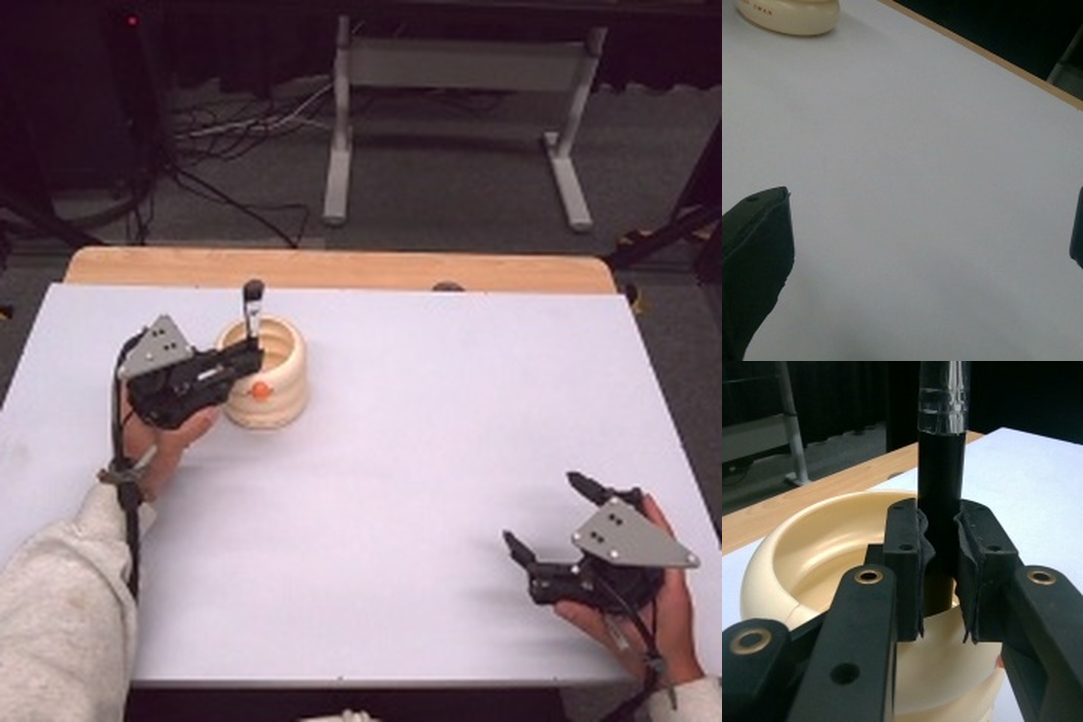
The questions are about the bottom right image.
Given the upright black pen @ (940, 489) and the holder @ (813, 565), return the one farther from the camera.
The holder
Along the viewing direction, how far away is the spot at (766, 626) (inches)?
2.5 inches
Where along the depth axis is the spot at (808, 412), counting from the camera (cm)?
217.9 centimetres
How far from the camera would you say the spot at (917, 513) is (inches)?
4.0 inches
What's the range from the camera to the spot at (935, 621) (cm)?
8.3 centimetres
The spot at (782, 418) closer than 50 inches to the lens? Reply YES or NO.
NO
